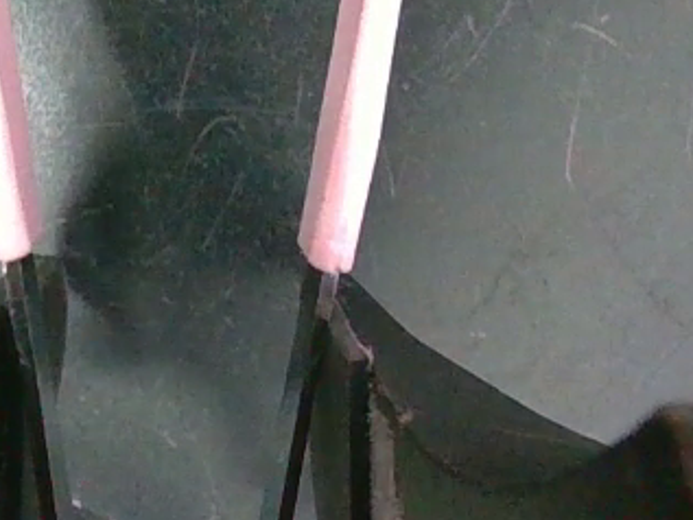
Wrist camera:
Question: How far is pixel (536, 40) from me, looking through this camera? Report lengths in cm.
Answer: It's 14.7 cm away.

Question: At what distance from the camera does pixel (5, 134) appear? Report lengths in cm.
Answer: It's roughly 11.8 cm from the lens.

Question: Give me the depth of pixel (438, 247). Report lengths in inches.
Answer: 6.4 in.

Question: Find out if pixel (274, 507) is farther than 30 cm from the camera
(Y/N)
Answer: N

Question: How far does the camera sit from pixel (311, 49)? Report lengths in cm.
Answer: Roughly 14.3 cm.

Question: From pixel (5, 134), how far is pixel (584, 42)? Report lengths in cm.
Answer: About 8.8 cm.

